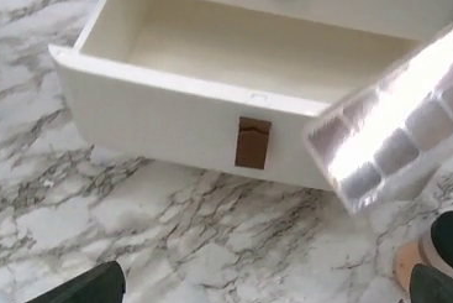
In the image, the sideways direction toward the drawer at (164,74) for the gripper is left.
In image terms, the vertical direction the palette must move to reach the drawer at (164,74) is up.
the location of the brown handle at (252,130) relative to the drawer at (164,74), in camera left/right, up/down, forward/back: 5.4 cm right, 3.3 cm down and 1.1 cm forward
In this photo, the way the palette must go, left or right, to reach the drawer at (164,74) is left.
